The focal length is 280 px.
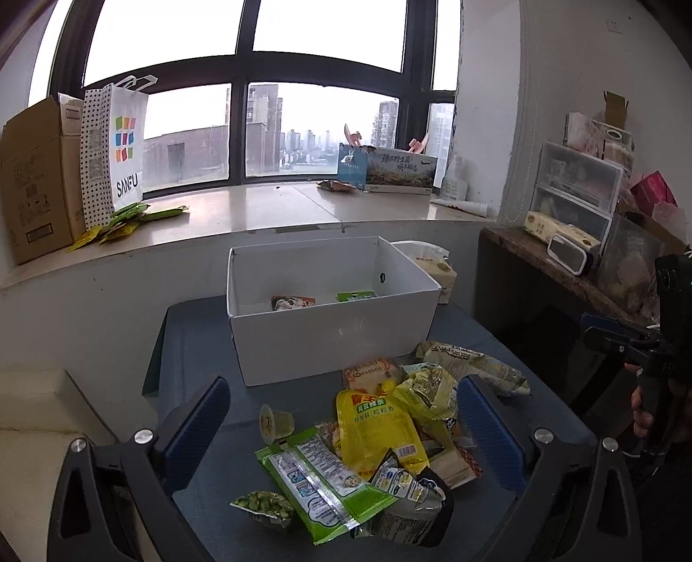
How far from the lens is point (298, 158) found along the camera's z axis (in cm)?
101.6

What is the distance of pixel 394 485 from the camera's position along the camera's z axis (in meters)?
0.19

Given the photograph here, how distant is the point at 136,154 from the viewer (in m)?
0.65

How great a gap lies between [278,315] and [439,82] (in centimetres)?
119.9

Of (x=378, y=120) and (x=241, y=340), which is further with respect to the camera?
(x=378, y=120)

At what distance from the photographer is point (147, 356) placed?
1.629ft

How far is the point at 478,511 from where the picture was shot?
19.6cm

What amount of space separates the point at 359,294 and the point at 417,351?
0.19 m

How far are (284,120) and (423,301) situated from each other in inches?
35.76

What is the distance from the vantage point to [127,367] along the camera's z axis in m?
0.48

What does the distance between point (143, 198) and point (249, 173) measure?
1.385 feet

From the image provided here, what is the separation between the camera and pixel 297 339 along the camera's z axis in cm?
32.7

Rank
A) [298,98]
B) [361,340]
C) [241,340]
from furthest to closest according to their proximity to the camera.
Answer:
1. [298,98]
2. [361,340]
3. [241,340]

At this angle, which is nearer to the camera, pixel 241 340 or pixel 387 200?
pixel 241 340

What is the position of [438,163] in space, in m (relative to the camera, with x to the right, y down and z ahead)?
(0.380, -0.492, 1.031)

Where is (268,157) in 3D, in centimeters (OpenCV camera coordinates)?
(-29.8, -48.0, 96.4)

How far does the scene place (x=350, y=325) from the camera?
0.35 m

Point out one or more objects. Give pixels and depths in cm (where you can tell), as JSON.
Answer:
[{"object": "blue-grey table", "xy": [206, 345], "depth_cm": 39.9}, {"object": "green-and-white packet", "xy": [319, 479], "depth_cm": 20.5}, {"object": "cardboard box", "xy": [35, 178]}, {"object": "white open box", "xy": [332, 335], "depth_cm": 34.6}, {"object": "yellow pouch", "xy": [377, 428], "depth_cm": 26.5}, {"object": "SANFU bag", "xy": [121, 151]}]
